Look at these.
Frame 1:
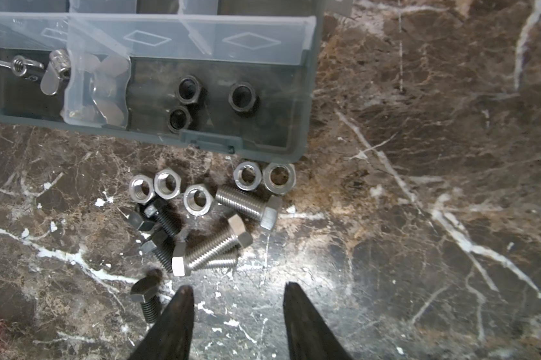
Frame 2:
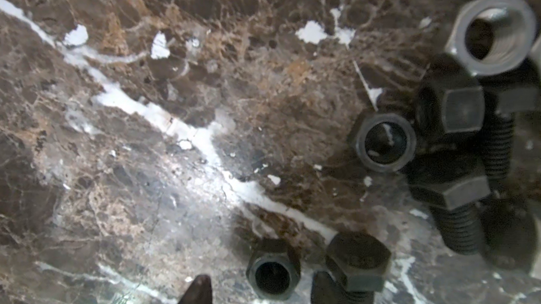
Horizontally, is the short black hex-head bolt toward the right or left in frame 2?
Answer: right
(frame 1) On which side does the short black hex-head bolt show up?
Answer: left
